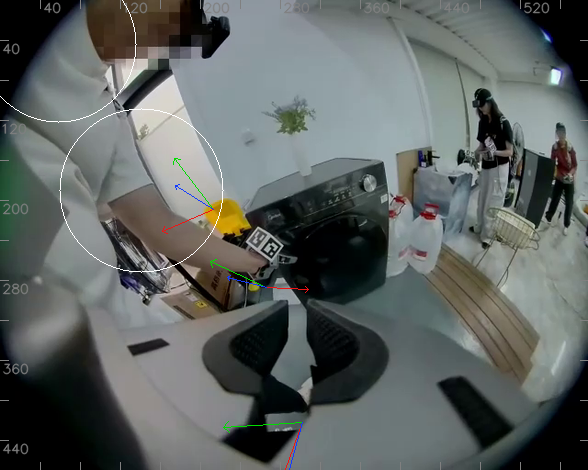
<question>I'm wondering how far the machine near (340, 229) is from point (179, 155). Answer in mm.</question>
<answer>1632</answer>
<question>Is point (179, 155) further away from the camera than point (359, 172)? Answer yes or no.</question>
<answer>Yes</answer>
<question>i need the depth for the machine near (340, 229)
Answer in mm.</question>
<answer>563</answer>
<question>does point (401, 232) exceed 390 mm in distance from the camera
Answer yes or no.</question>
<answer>Yes</answer>
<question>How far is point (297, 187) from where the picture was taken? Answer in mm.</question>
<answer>520</answer>
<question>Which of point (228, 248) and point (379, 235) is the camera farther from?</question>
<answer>point (379, 235)</answer>
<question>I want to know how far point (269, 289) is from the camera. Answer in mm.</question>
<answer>1237</answer>
